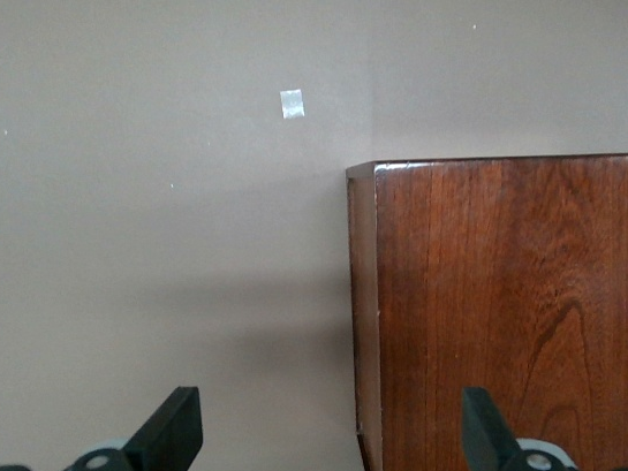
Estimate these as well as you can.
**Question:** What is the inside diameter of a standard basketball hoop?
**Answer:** 18 inches (about 46 cm)

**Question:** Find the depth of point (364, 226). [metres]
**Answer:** 0.387 m

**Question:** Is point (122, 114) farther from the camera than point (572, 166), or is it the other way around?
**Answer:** Point (122, 114)

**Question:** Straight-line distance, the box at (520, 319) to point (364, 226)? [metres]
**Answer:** 0.147 m

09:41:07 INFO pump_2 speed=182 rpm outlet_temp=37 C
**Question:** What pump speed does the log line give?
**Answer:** 182 rpm

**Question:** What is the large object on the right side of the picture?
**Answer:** A brown wooden cabinet or box

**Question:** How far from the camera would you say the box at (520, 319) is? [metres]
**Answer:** 0.340 m

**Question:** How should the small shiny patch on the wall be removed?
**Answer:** Lift one corner and peel it off slowly so the paint isn't damaged.

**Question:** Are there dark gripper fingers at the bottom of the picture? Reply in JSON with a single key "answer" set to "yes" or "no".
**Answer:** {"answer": "yes"}

